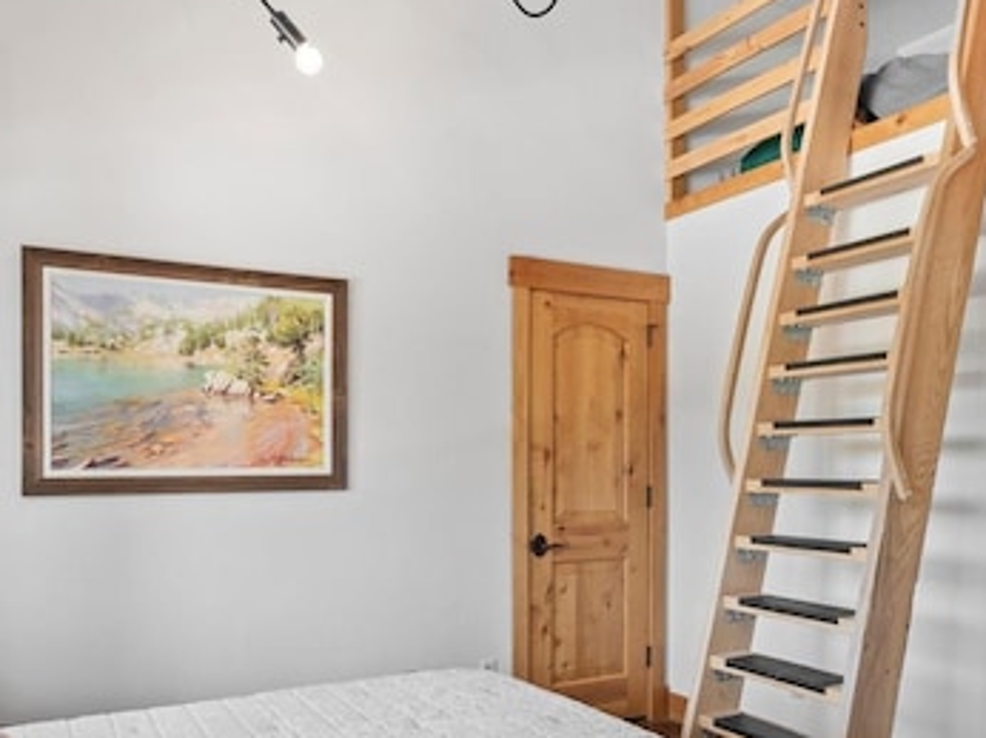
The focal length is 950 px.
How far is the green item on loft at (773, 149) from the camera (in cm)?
394.4
